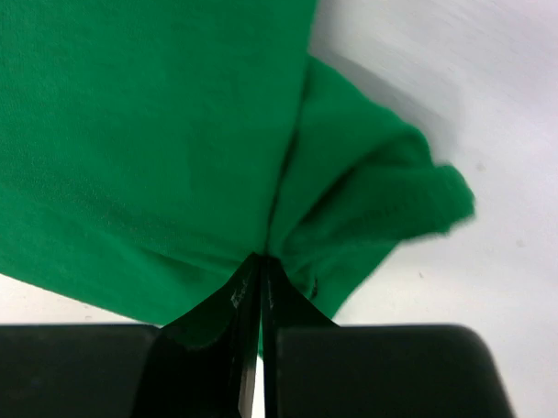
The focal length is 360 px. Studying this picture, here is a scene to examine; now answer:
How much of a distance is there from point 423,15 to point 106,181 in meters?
0.111

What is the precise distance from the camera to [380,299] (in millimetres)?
172

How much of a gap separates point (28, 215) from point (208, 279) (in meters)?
0.075

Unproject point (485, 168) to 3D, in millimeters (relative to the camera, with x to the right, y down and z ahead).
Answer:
(71, -14, 124)

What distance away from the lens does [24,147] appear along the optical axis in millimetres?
123

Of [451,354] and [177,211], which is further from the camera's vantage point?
[177,211]

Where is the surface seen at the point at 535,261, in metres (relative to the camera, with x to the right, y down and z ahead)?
(0.105, 0.022, 0.147)

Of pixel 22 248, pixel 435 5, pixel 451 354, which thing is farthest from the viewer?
pixel 22 248

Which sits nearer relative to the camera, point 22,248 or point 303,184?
point 303,184

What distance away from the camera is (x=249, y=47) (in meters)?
0.103

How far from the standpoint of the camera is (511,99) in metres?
0.109

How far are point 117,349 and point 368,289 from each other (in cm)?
14.9

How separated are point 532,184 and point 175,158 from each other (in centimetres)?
12.3

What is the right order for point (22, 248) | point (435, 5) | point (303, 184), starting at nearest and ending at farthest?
1. point (435, 5)
2. point (303, 184)
3. point (22, 248)

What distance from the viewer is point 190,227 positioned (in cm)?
13.2

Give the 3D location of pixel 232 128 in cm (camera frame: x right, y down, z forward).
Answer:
(-1.5, -2.5, 11.4)

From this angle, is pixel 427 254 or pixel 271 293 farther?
pixel 427 254

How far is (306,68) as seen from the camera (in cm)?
10.7

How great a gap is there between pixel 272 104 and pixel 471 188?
0.078m

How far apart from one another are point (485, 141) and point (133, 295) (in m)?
0.151

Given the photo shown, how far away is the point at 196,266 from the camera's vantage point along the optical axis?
0.145 metres

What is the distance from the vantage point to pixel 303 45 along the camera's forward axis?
0.102 meters

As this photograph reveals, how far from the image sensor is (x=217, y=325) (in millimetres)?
77
